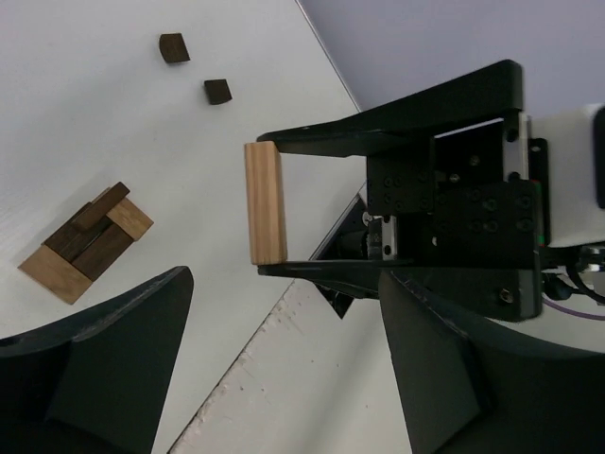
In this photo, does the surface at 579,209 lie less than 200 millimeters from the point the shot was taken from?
Yes.
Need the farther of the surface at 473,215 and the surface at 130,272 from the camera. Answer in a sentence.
It would be the surface at 130,272.
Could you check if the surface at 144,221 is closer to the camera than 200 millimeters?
No.
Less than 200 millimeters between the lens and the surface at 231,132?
No.
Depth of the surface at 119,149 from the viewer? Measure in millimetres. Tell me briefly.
Depth: 436 millimeters.
